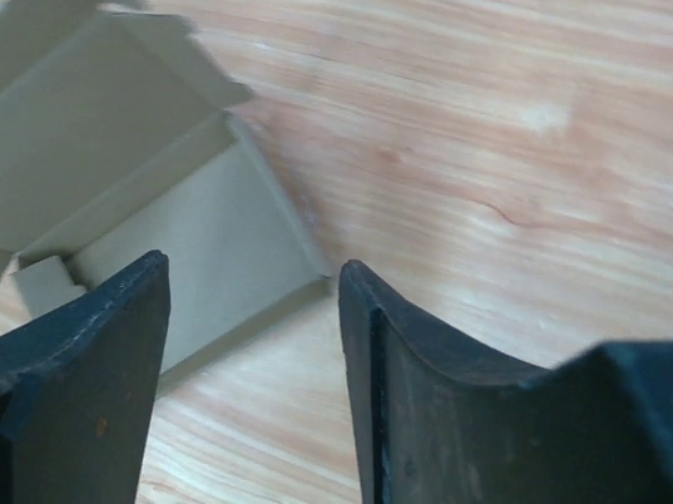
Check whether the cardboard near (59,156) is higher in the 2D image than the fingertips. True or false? true
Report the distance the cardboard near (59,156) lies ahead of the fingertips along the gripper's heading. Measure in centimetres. approximately 6.5 centimeters
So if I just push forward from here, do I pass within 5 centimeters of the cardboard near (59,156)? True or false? false
